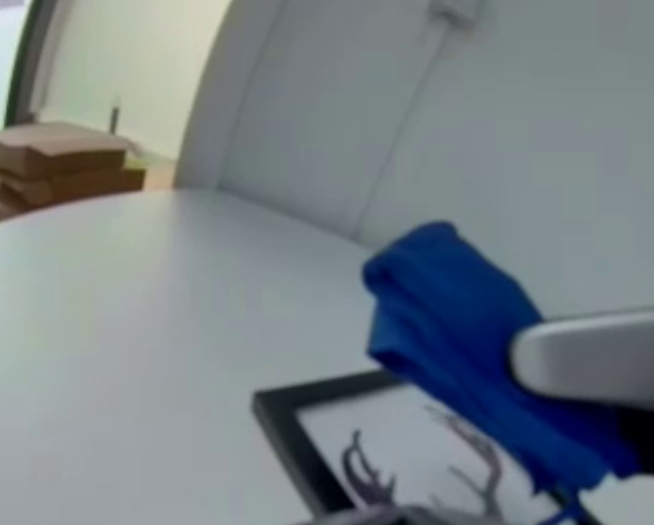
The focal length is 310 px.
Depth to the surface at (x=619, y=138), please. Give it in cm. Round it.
47 cm
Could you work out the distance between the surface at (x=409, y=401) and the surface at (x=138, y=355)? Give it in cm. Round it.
17 cm
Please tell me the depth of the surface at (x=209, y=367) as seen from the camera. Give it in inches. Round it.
7 in
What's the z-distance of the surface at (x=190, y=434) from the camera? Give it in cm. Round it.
14 cm
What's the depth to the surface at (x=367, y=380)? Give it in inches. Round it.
8 in
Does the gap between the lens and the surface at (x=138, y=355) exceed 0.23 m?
No
